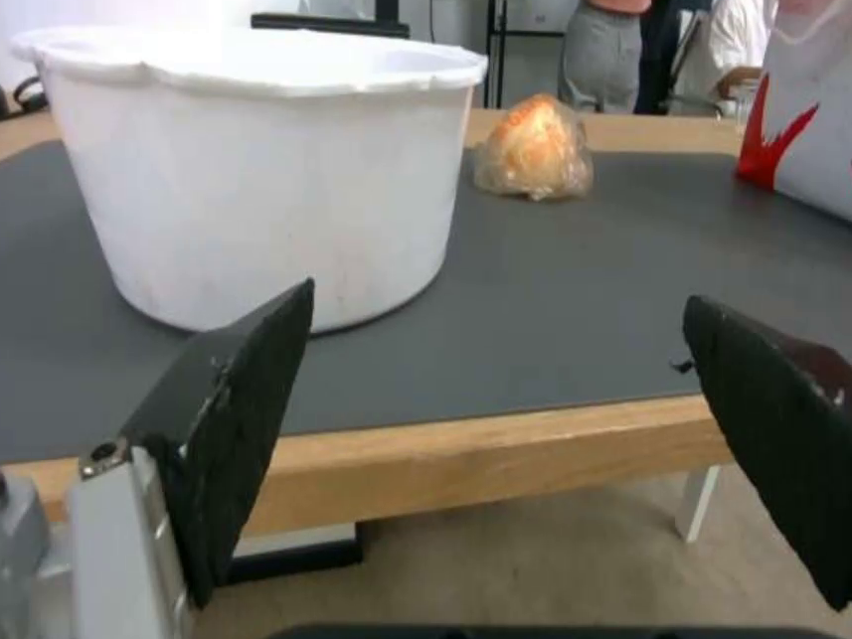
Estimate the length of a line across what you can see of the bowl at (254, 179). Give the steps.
True span: about 18.6 cm
Edges: (75, 177), (457, 183)
Apparent span = sqrt((457 - 75)^2 + (183 - 177)^2) = 382 px
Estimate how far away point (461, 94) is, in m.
0.24
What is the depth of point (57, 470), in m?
0.17
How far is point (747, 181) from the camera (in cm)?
53.0
